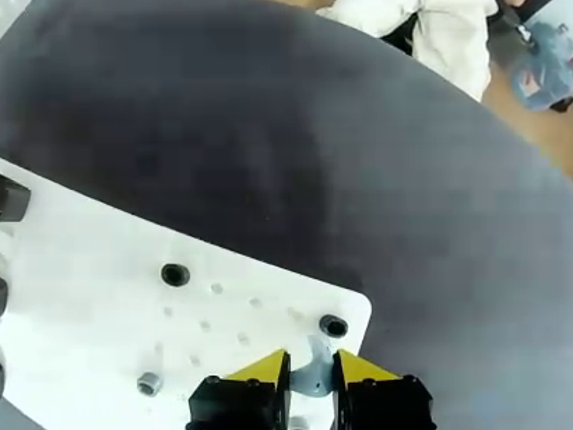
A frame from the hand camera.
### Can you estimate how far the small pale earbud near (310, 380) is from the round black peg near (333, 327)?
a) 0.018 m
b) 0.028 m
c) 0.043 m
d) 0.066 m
c)

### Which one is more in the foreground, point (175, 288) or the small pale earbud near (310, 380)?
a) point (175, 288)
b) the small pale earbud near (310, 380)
b)

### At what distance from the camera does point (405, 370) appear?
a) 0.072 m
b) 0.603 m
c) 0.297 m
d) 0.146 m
d)

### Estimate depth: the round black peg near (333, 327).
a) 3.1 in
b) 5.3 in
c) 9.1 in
b)

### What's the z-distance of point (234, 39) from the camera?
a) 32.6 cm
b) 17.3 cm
b)

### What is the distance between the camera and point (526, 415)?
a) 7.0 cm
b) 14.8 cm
b)

